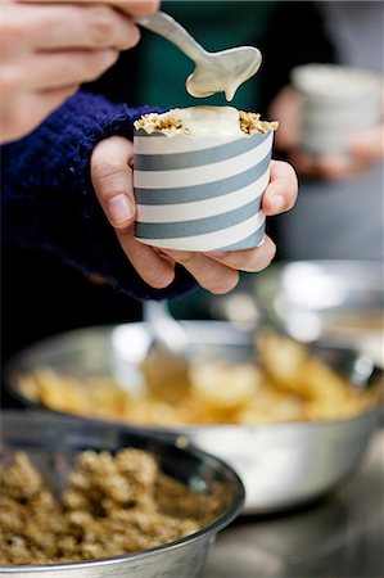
0.5m: is the spoon near (206,62) farther than that from the camera? True or false?
true
Give me the depth of pixel (82,473). I need it in metres. Leave out the unit.
1.097
What distance separates the striped paper cup near (200,190) from the camera? I need it in metres. Leave out the unit.
0.912
Which is nearer to us in this shot, pixel (267,438) or pixel (103,143)?
pixel (103,143)
What's the camera's distance to pixel (64,460)? I need it in metres. Leave out the unit.
1.118
